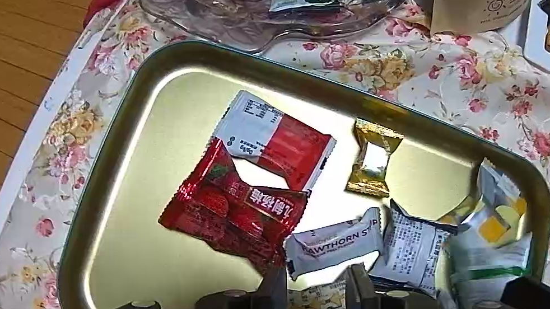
Reading across the image the way English is read, which one comes later, the gold candy near x=378, y=142 or the red-and-white packet near x=254, y=132?
the gold candy
Stitching this image onto the left end of a panorama, would the gold candy near x=378, y=142 sit nearer the stitch line than the far edge?
yes
Pulling the gold tray near x=120, y=258 to centre it in the picture: is the trailing edge its left or right side?
left
